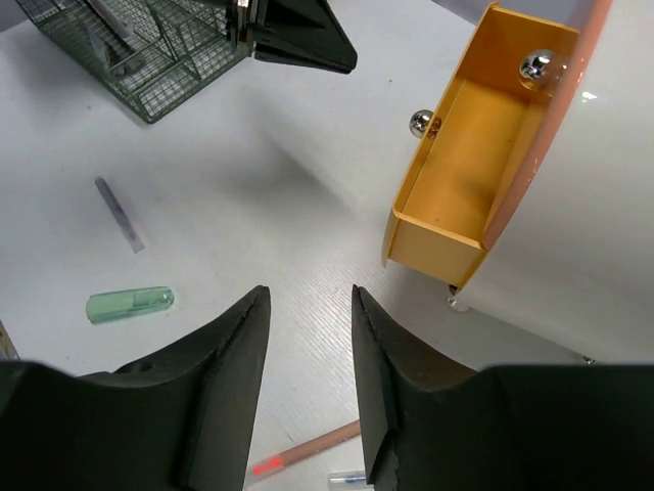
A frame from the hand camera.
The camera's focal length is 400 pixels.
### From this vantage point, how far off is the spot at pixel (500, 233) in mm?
About 218 millimetres.

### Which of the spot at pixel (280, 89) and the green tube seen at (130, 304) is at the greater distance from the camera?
The spot at pixel (280, 89) is farther.

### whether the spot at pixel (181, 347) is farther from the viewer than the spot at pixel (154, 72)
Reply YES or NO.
NO.

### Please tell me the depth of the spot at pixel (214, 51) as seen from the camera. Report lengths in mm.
574 millimetres or so.

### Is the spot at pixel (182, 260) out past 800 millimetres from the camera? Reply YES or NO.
NO.

